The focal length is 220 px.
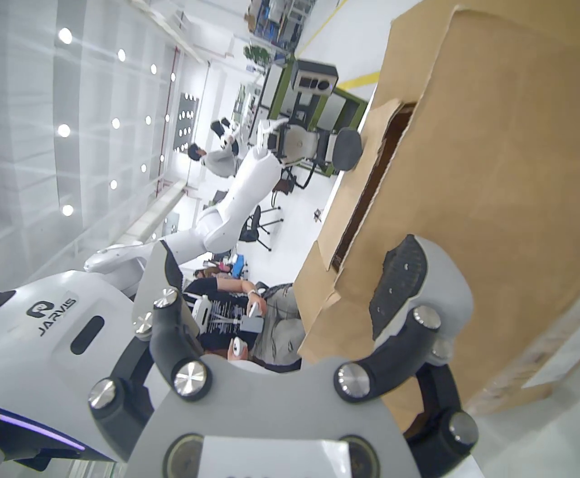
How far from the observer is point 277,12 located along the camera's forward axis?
447.2cm

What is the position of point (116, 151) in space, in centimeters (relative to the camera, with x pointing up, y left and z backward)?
(179.1, 381.3, -473.3)

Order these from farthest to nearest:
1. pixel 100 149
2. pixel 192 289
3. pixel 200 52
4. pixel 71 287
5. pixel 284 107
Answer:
pixel 200 52 > pixel 100 149 > pixel 284 107 > pixel 192 289 > pixel 71 287

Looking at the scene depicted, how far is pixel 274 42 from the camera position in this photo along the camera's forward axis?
489.8 centimetres

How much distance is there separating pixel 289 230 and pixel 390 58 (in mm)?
2661

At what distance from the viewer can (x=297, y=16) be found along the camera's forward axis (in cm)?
450.5

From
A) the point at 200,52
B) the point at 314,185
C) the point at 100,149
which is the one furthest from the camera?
the point at 200,52

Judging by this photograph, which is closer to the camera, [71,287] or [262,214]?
[71,287]

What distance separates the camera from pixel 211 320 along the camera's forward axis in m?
1.055

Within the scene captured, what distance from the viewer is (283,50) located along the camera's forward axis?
16.378 ft

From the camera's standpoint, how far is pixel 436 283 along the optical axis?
0.074 m

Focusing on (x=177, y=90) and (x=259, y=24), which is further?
(x=177, y=90)

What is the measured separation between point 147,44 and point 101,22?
1.308m

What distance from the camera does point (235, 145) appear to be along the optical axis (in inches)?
115.36

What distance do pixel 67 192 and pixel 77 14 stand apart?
3050mm

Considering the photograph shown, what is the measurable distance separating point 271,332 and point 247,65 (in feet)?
22.073

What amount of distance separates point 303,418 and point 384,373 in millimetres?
25

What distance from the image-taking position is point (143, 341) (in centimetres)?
7.7

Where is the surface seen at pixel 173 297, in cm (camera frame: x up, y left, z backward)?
(-2.6, 4.3, -8.3)

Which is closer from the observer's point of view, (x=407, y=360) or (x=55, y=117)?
(x=407, y=360)

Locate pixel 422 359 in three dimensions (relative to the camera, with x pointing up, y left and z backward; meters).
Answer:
(-0.039, -0.042, -0.062)

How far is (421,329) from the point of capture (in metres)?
0.067

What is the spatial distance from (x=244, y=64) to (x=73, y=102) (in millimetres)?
4035
